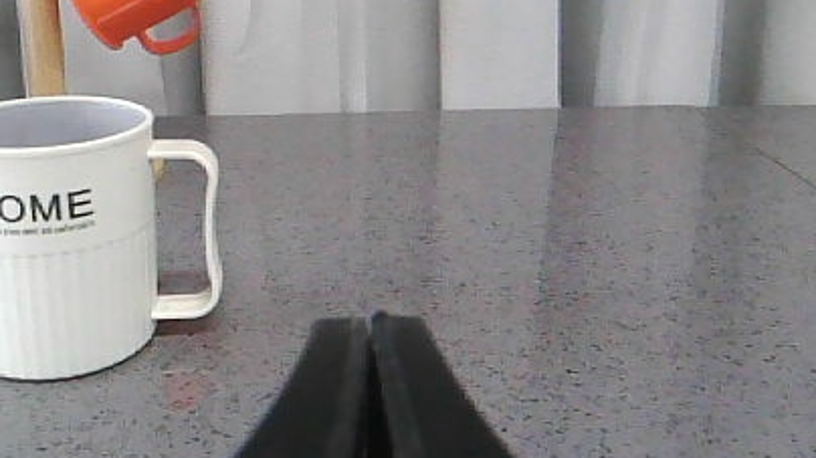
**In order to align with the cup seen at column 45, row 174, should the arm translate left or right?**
left

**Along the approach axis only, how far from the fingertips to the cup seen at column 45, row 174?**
239 mm

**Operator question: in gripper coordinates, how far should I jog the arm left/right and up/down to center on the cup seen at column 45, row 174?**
left: 121 mm, then down: 65 mm

